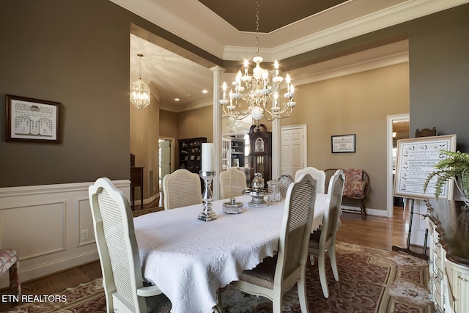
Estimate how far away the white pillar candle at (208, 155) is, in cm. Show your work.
Endpoints: (207, 142), (207, 171)
True size ≈ 20.0 cm
Apparent size = 171 − 142 = 29 px
Focal length ≈ 230 px
Distance = focal length × true size ÷ apparent size = 230 × 20.0 ÷ 29 = 158.6 cm
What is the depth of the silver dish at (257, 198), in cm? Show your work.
Endpoints: (242, 192), (268, 192)
True size ≈ 23.9 cm
Apparent size = 268 − 242 = 26 px
Distance = focal length × true size ÷ apparent size = 230 × 23.9 ÷ 26 = 211.4 cm
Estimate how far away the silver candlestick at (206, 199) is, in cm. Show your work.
Endpoints: (207, 171), (207, 221)
True size ≈ 36.4 cm
Apparent size = 221 − 171 = 50 px
Distance = focal length × true size ÷ apparent size = 230 × 36.4 ÷ 50 = 167.4 cm
